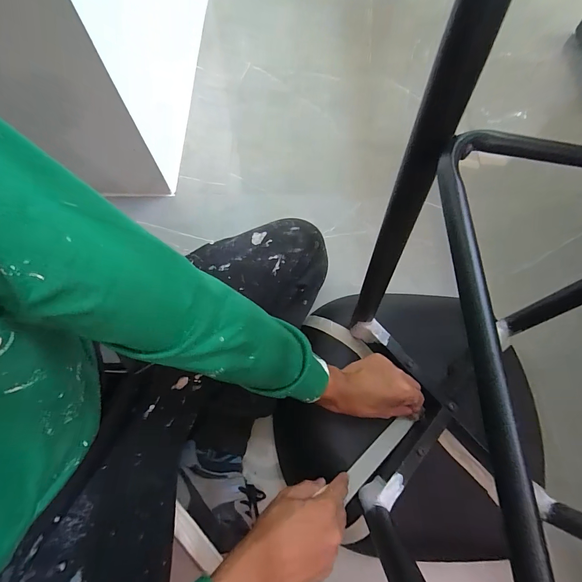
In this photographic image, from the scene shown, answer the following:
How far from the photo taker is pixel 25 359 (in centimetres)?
21.5

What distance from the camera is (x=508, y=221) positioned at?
738mm

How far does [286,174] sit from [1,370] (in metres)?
0.67

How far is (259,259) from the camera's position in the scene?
0.51 meters

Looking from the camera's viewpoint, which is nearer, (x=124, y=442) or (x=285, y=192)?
(x=124, y=442)

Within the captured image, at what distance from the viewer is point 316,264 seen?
0.54 m

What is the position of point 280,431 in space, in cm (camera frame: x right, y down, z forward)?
(-1.6, 21.4, 49.1)

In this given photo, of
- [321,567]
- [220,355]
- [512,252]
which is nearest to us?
[220,355]

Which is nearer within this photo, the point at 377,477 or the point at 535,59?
the point at 377,477

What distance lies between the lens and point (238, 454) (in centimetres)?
50.2

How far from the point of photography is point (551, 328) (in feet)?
1.87

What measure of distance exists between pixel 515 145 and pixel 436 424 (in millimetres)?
364

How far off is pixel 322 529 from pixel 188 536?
21.5 centimetres

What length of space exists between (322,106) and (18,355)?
2.819ft

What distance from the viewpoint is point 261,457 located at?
535 mm

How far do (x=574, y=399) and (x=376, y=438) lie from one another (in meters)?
0.38

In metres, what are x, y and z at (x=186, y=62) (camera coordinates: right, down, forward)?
(-0.242, -0.530, 0.744)

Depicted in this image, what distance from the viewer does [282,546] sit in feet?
1.04

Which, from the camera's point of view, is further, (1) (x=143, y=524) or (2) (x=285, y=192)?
(2) (x=285, y=192)

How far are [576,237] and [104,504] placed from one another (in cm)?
98.3

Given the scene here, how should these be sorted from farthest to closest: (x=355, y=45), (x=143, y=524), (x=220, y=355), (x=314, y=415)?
(x=355, y=45)
(x=314, y=415)
(x=143, y=524)
(x=220, y=355)

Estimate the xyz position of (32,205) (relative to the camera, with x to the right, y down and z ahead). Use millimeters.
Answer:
(-146, -48, 182)

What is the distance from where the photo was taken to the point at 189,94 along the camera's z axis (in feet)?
2.64
